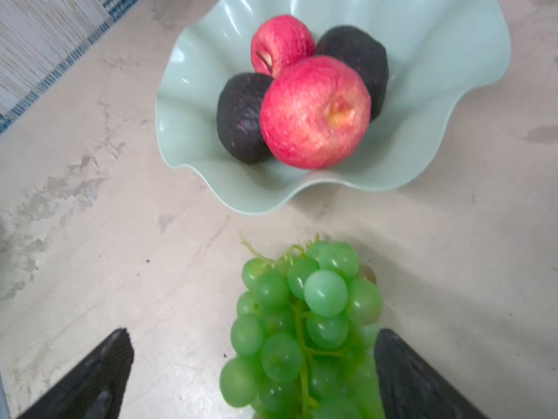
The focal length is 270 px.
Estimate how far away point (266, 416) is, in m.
0.12
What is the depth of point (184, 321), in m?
0.20
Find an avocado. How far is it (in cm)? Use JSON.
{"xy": [344, 43], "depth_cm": 18.8}
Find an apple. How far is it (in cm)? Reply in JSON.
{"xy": [314, 111], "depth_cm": 13.2}
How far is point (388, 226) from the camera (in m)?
0.18
